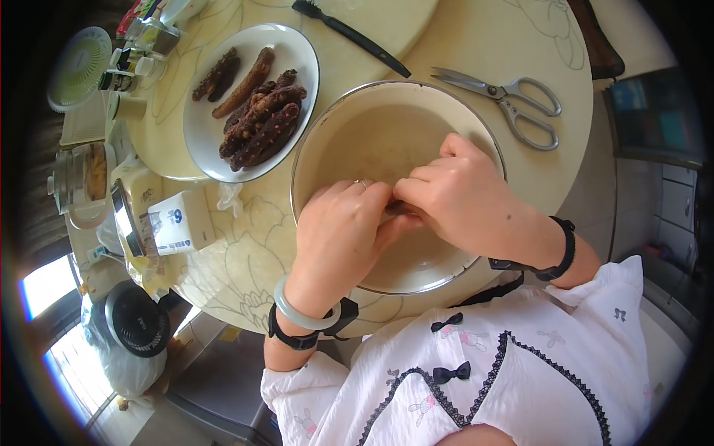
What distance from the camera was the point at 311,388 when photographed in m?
0.234

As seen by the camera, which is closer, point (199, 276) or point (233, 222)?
point (233, 222)

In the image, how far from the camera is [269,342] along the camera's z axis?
10.15 inches

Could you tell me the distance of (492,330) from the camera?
0.194 meters

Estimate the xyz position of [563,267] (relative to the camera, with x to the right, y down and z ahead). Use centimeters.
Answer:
(21.1, 5.1, 17.0)

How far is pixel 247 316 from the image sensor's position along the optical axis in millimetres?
352

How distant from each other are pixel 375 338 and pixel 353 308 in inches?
2.46

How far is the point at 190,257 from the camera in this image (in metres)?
0.340

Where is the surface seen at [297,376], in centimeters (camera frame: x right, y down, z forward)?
(-8.6, 19.8, 22.8)

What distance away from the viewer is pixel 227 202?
275mm

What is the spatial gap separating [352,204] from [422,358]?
17.6 cm

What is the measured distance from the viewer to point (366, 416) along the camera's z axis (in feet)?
0.553

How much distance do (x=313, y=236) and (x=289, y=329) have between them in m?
0.113

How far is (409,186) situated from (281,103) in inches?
5.49

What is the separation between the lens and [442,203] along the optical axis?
0.165m

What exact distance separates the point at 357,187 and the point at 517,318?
8.87 inches

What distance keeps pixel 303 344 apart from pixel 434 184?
0.212 m

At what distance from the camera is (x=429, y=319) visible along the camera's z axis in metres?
0.265

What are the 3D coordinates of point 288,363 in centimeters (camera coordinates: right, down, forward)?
(-10.6, 19.7, 25.5)
